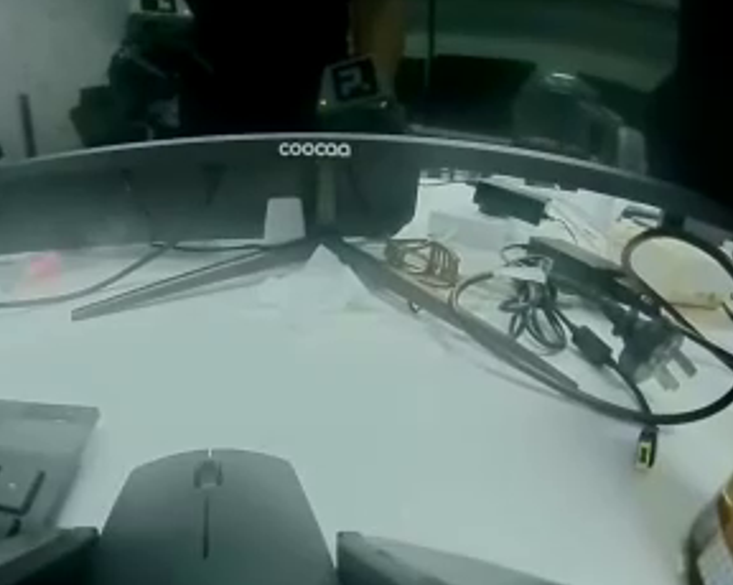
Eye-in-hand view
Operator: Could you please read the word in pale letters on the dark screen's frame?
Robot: It reads "coocaa".
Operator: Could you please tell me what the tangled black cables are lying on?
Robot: The tangled black cables are lying on a white tabletop.
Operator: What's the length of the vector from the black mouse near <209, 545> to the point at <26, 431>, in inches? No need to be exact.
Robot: 3 inches.
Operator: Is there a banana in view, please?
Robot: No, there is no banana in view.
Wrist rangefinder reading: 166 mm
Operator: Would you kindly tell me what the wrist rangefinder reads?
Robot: The wrist rangefinder reads 166 mm.
